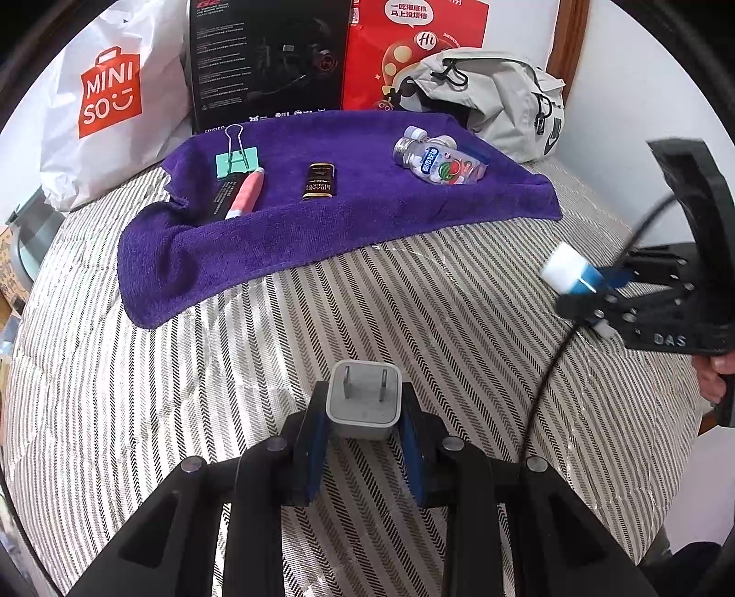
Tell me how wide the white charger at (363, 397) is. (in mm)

~27 millimeters.

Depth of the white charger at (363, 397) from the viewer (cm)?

~10.1 centimeters.

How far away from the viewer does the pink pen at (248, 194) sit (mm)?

~183 millimeters.

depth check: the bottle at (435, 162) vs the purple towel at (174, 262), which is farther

The bottle.

